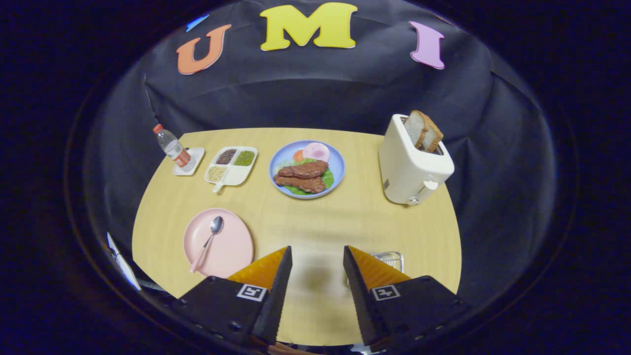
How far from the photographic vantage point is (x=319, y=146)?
47.2 cm

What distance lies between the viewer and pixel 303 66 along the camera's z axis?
0.427 m

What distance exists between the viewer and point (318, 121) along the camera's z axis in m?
0.653

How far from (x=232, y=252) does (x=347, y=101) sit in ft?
2.272

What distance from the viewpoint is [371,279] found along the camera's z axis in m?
0.078

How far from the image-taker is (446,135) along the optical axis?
1.988 feet

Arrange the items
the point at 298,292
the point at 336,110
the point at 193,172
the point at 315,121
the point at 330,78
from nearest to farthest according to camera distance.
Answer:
the point at 298,292
the point at 193,172
the point at 330,78
the point at 336,110
the point at 315,121

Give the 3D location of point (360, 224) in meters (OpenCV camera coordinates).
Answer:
(0.093, 0.112, 0.345)

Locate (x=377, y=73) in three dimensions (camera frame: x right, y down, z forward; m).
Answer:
(0.214, -0.462, 0.426)

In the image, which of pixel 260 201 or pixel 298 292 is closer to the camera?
pixel 298 292

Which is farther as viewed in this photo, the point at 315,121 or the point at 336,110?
the point at 315,121

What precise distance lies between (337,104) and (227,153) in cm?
47.5

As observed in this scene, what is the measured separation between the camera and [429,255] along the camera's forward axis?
278mm

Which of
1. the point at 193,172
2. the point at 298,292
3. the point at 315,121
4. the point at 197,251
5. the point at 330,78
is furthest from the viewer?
the point at 315,121

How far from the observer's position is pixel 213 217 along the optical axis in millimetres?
330

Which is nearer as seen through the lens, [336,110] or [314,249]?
[314,249]

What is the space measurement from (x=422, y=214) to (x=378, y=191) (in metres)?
0.148

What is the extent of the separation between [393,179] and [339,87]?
448mm

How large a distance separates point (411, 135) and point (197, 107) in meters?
0.925

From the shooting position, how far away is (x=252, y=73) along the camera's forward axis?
0.432m

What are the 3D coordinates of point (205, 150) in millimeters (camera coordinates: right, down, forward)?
(-460, -145, 501)

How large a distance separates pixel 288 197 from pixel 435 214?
409 mm

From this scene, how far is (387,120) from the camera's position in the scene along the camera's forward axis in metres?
0.619
